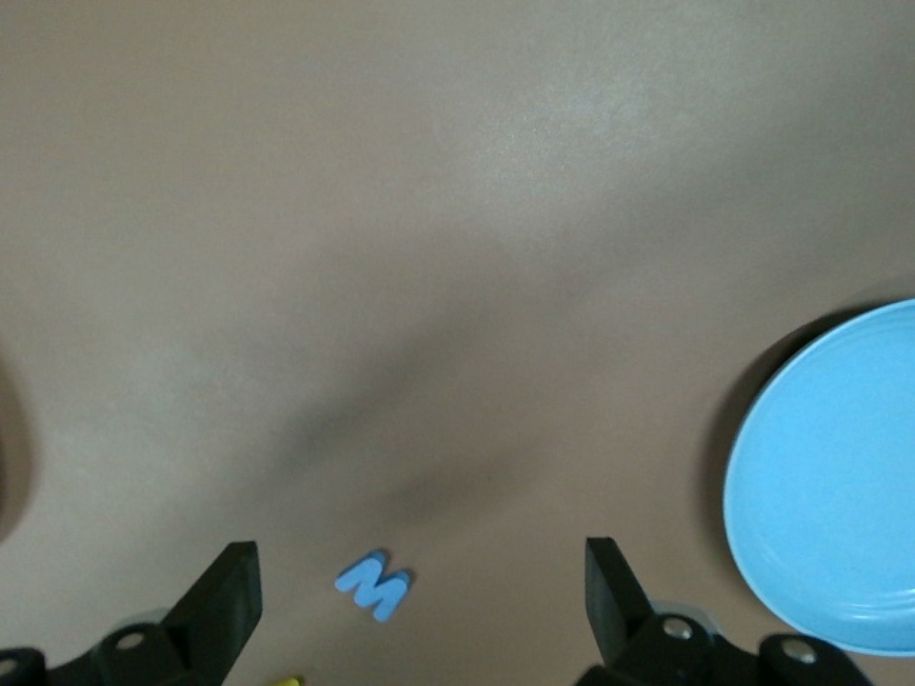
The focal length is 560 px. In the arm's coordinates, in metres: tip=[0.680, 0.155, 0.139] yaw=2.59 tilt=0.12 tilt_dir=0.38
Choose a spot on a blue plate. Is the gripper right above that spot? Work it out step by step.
Blue plate: at (821, 470)
Spot straight below the gripper: (457, 399)
Gap right in the image ≈ 0.199 m
Gap up in the image ≈ -0.039 m
Image right, in the arm's axes = (cos(yaw), sin(yaw)) = (cos(2.59), sin(2.59)) = (-0.852, 0.524)
Image up, in the arm's axes = (-sin(yaw), cos(yaw)) = (-0.524, -0.852)
Move = gap right * image right + gap up * image up = 0.199 * (-0.852, 0.524) + (-0.039) * (-0.524, -0.852) = (-0.149, 0.138) m
Target = tip + move = (0.680, 0.155) + (-0.149, 0.138) = (0.531, 0.293) m
Distance to move = sqrt((-0.149)^2 + 0.138^2) = 0.203 m
Lined up (within 0.02 m)? 0.203 >= 0.02, so no
